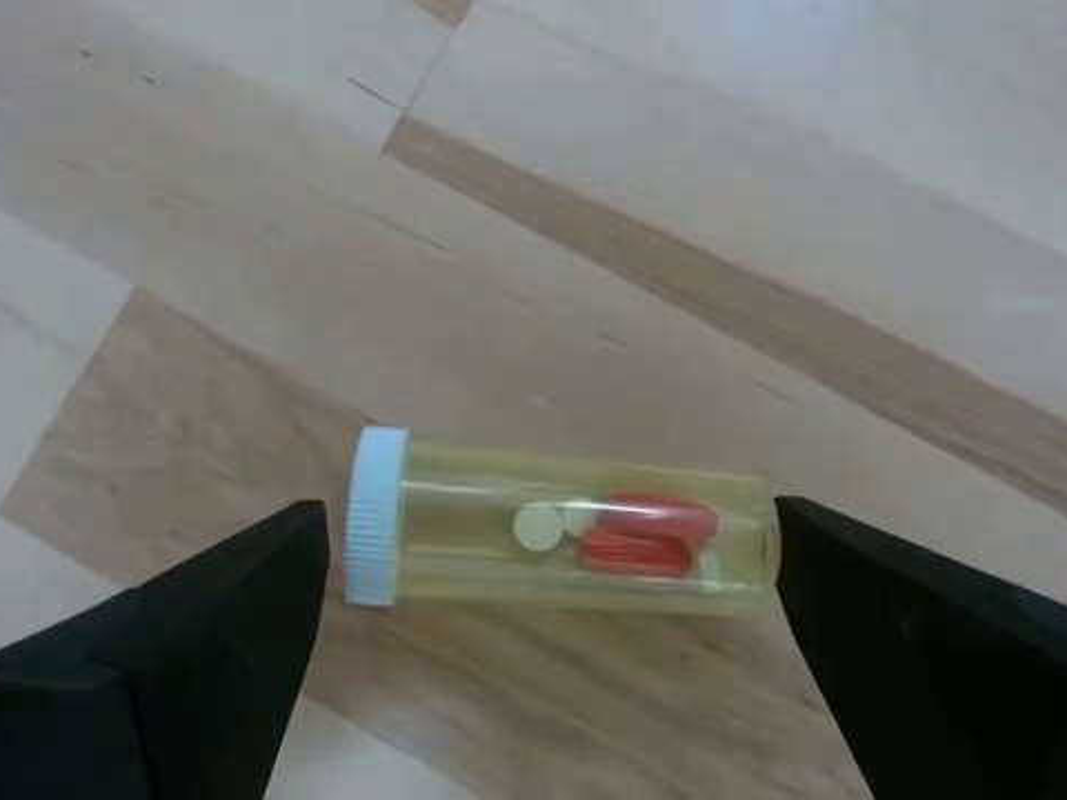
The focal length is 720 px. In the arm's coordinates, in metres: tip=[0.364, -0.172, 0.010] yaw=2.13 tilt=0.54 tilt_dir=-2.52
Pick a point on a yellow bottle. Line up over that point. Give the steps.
Yellow bottle: at (492, 525)
Going straight down, the gripper lands at: (557, 532)
Error right in the image ~ -0.010 m
Error up in the image ~ 0.001 m
Image right, in the arm's axes = (cos(yaw), sin(yaw)) = (cos(2.13), sin(2.13)) = (-0.531, 0.848)
Image up, in the arm's axes = (-sin(yaw), cos(yaw)) = (-0.848, -0.531)
Move = error right * image right + error up * image up = -0.010 * (-0.531, 0.848) + 0.001 * (-0.848, -0.531) = (0.004, -0.009) m
Target = tip + move = (0.364, -0.172) + (0.004, -0.009) = (0.368, -0.181) m
Distance to move = sqrt(0.004**2 + (-0.009)**2) = 0.010 m
Lined up before the move (within 0.02 m)? 0.010 < 0.02, so yes
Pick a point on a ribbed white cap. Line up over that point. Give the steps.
Ribbed white cap: at (374, 507)
Going straight down, the gripper lands at: (557, 532)
Error right in the image ~ -0.026 m
Error up in the image ~ 0.003 m
Image right, in the arm's axes = (cos(yaw), sin(yaw)) = (cos(2.13), sin(2.13)) = (-0.531, 0.848)
Image up, in the arm's axes = (-sin(yaw), cos(yaw)) = (-0.848, -0.531)
Move = error right * image right + error up * image up = -0.026 * (-0.531, 0.848) + 0.003 * (-0.848, -0.531) = (0.011, -0.024) m
Target = tip + move = (0.364, -0.172) + (0.011, -0.024) = (0.375, -0.196) m
Distance to move = sqrt(0.011**2 + (-0.024)**2) = 0.026 m
Lined up before the move (within 0.02 m)? 0.026 >= 0.02, so no
